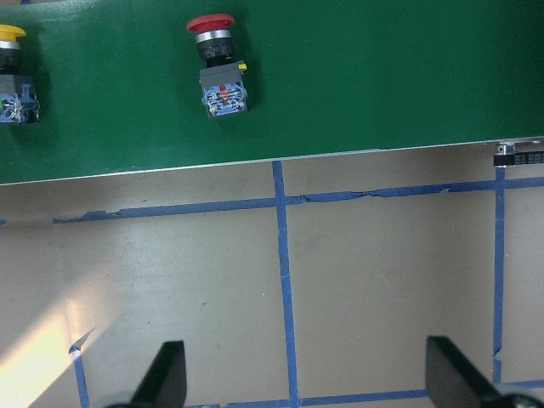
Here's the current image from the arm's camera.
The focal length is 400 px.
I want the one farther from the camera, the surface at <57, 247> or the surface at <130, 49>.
the surface at <57, 247>
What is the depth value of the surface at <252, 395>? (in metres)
0.462 m
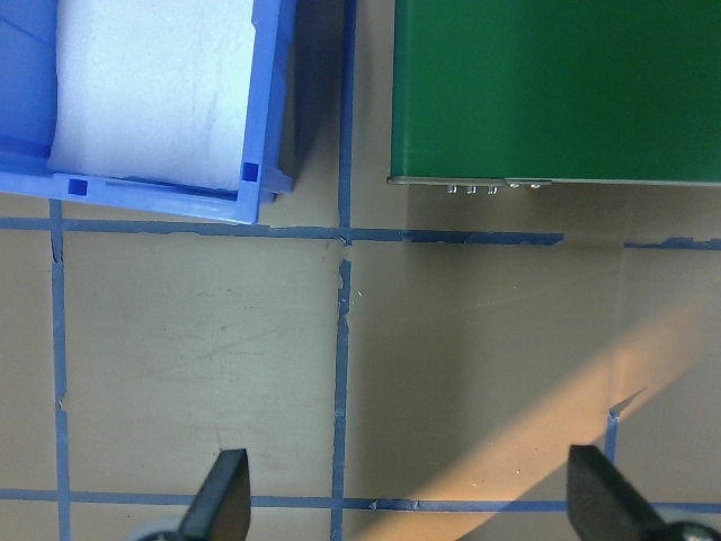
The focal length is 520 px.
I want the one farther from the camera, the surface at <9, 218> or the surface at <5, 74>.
the surface at <9, 218>
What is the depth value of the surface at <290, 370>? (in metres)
0.453 m
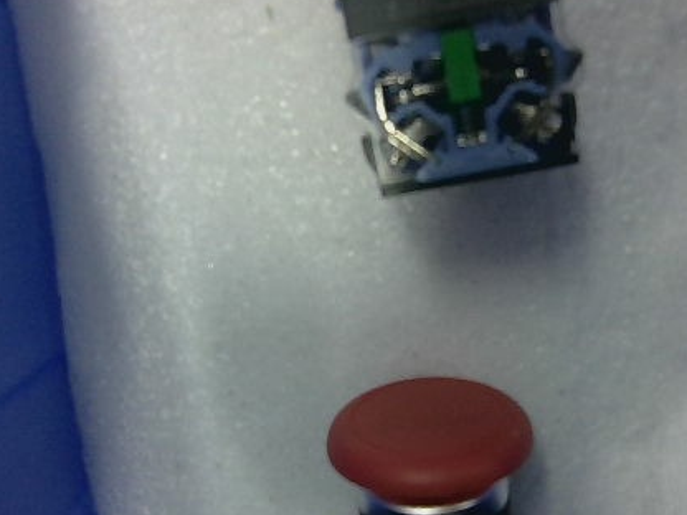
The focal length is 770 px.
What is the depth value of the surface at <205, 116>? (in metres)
0.156 m
